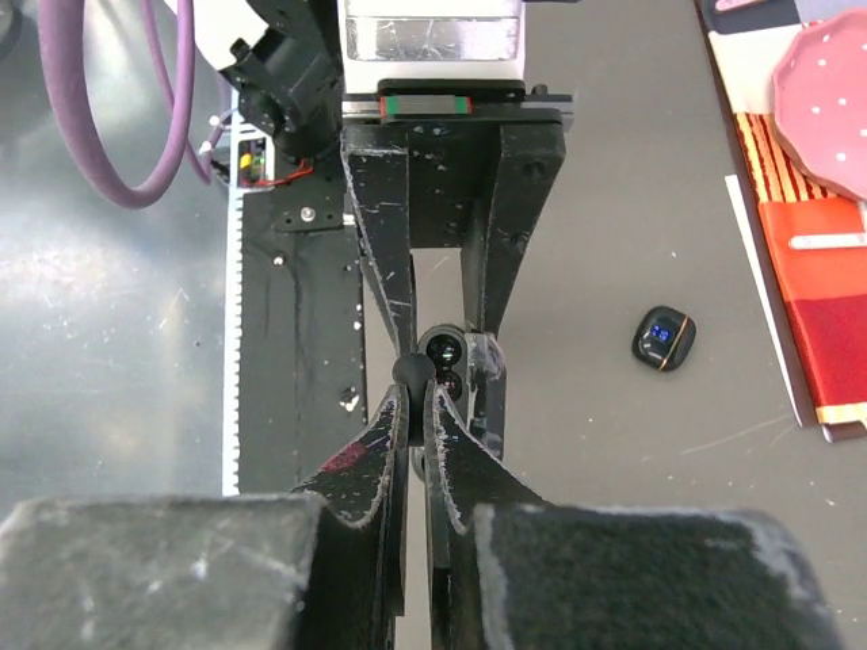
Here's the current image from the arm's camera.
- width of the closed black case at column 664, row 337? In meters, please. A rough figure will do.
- Something like 0.04 m.
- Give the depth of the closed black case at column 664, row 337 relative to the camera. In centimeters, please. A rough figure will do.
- About 44 cm from the camera.
